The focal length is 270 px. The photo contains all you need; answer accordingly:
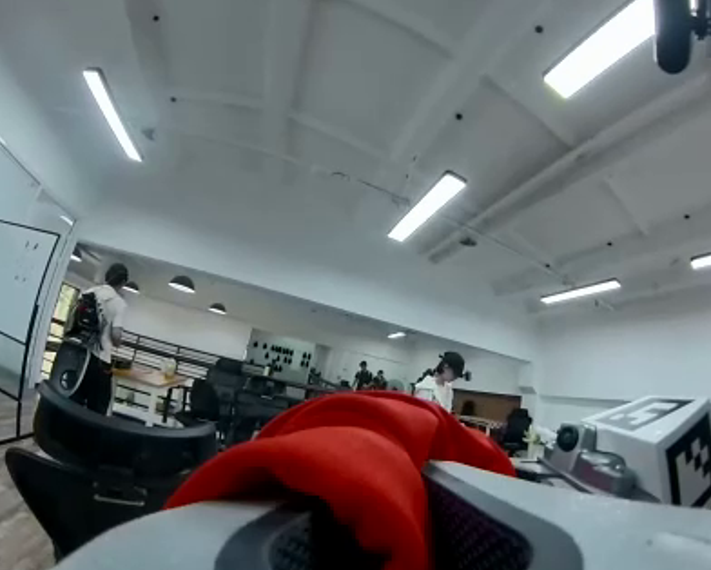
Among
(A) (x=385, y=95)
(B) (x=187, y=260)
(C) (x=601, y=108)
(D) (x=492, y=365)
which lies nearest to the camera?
(C) (x=601, y=108)

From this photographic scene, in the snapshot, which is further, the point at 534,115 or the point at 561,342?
the point at 561,342

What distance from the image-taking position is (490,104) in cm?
231.9

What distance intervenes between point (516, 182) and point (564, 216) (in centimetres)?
87.0

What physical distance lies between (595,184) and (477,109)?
5.338 feet

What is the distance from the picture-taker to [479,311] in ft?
16.38

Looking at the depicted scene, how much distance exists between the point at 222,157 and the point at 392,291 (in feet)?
11.25

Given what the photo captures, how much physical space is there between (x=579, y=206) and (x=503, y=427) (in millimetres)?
4592

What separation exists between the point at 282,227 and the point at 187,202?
1.55m

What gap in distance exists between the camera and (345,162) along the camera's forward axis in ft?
12.02

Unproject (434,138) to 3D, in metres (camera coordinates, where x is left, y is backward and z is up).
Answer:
(-0.826, -2.845, 1.644)

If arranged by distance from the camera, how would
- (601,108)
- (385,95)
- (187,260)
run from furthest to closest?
(187,260) → (385,95) → (601,108)

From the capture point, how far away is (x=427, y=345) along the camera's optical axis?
6.17 meters

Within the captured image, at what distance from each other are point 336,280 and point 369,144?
204.8cm

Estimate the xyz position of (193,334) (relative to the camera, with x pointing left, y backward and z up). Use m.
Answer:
(4.758, -7.443, -1.316)

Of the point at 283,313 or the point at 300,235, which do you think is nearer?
the point at 300,235

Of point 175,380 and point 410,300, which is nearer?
point 175,380

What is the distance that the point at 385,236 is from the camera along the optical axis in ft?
15.77

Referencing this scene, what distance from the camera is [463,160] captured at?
119.78 inches

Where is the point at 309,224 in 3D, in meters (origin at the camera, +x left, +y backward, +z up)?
(0.752, -4.491, 0.991)

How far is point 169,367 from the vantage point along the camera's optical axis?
293.6 cm

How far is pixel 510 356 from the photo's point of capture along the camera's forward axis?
4961 millimetres

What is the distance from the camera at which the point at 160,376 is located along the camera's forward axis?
2744 mm
